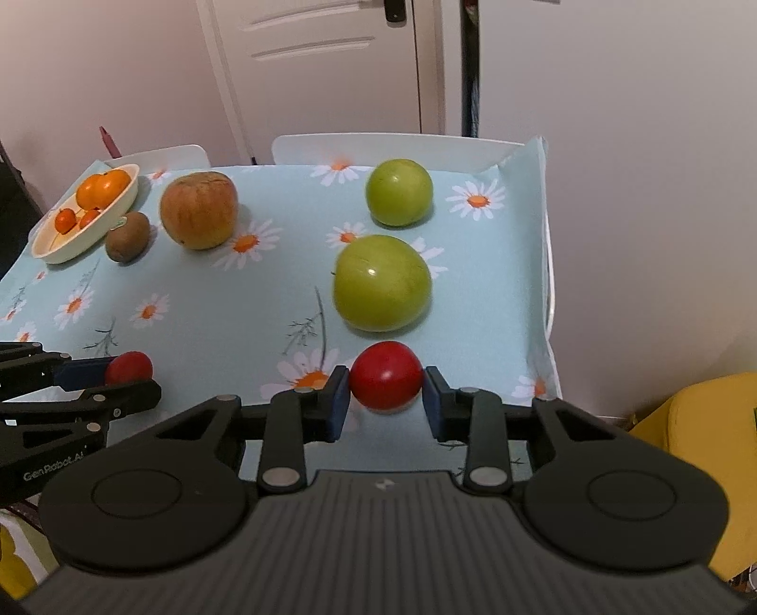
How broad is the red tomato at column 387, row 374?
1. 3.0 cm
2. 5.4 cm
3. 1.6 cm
1
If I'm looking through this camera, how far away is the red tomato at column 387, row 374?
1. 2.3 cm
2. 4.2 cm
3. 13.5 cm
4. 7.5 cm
3
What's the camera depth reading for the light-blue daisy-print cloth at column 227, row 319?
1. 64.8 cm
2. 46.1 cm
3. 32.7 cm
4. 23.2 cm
4
